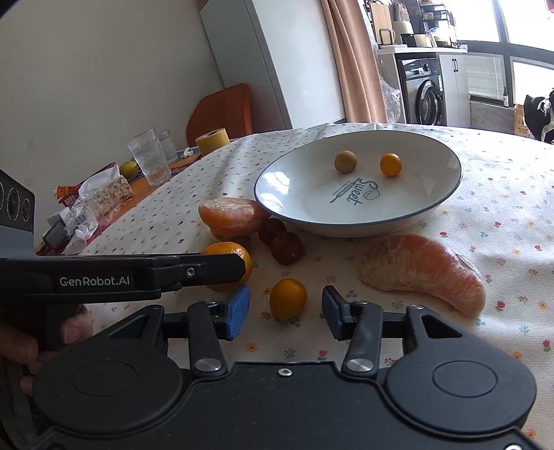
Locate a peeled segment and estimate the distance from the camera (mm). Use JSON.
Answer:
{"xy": [422, 273], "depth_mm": 145}

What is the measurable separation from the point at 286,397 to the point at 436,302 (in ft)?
0.433

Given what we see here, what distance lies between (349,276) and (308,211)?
0.093m

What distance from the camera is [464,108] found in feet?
5.968

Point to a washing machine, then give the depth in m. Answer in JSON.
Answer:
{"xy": [421, 97], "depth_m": 1.407}

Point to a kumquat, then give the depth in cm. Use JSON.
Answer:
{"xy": [288, 299], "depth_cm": 15.4}

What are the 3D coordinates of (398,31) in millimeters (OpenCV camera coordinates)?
(893, -1548, 1437)

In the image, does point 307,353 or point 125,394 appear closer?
point 125,394

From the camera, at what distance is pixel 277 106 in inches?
40.07

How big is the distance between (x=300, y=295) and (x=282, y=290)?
1.2cm

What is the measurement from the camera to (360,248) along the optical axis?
19.9 centimetres

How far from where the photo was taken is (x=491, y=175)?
0.223 metres

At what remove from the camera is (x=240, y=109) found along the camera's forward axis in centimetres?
108.4

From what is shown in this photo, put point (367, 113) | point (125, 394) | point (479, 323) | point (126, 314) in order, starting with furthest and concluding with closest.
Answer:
point (367, 113)
point (126, 314)
point (479, 323)
point (125, 394)

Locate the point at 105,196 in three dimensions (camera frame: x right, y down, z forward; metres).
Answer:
(-0.422, -0.076, 0.497)

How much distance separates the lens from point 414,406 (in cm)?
3.8

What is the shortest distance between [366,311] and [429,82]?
1.975 metres

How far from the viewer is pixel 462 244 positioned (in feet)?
0.545

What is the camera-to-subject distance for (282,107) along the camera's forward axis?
39.65 inches

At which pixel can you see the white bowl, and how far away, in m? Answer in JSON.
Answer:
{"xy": [357, 214], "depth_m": 0.229}

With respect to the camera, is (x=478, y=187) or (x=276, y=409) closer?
(x=276, y=409)
